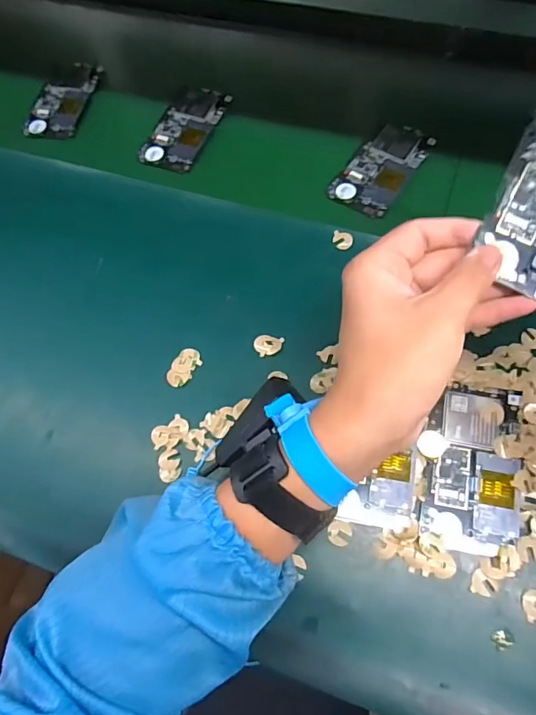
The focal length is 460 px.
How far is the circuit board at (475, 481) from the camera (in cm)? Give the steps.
Edge pixels: (467, 388), (467, 553)
Real span ≈ 12.3 cm
Span in the image = 553 − 388 = 165 px
Distance from the camera = focal length × real span ÷ span in the image = 460 × 12.3 ÷ 165 = 34.3 cm
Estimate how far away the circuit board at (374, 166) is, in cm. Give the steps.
Edge pixels: (409, 127), (350, 208)
Real span ≈ 10.4 cm
Span in the image = √((409 − 350)² + (208 − 127)²) = 100 px
Distance from the camera = focal length × real span ÷ span in the image = 460 × 10.4 ÷ 100 = 47.8 cm
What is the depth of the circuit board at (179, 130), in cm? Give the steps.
Edge pixels: (208, 89), (160, 167)
Real span ≈ 10.4 cm
Span in the image = √((208 − 160)² + (167 − 89)²) = 92 px
Distance from the camera = focal length × real span ÷ span in the image = 460 × 10.4 ÷ 92 = 52.0 cm
